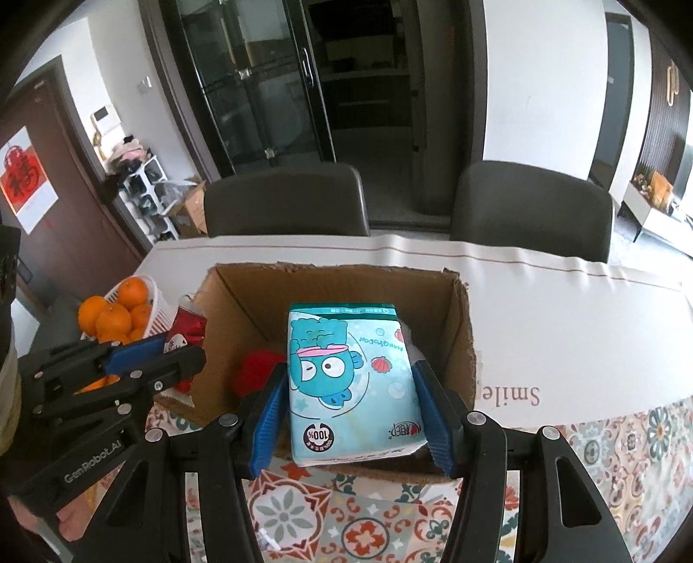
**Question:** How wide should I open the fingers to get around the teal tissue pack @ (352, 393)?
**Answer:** 48 millimeters

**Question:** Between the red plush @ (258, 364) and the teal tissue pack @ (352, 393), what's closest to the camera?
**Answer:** the teal tissue pack

